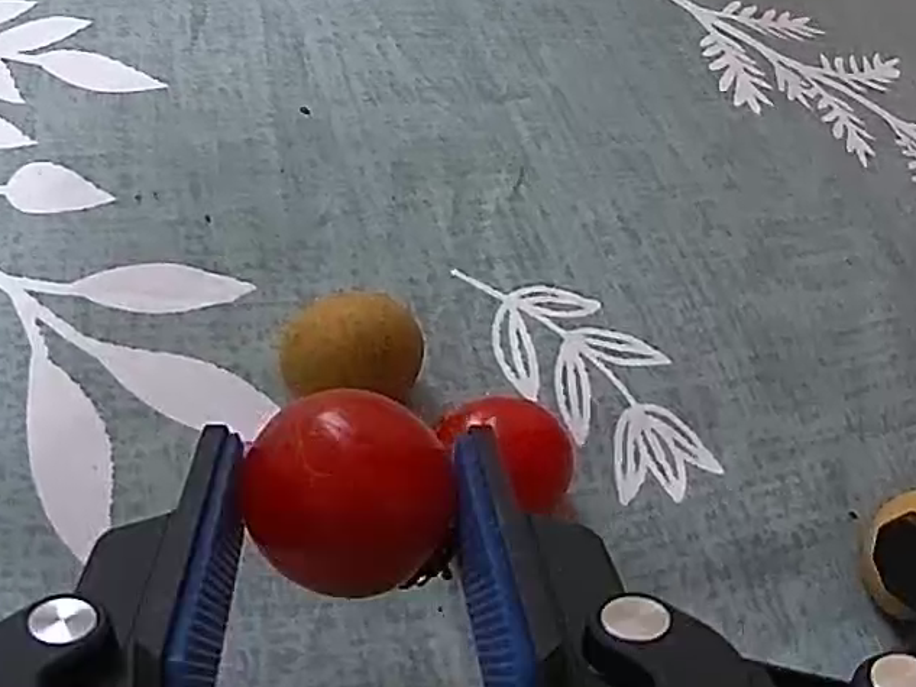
(1) Does a band rising from the image's bottom edge touch the small yellow fruit near [353, 337] before it touches the red tomato near [346, 488]?
Solution: no
(2) If the photo is cropped starting at the upper edge, would the small yellow fruit near [353, 337] be removed before the red tomato near [346, 488]?
Solution: yes
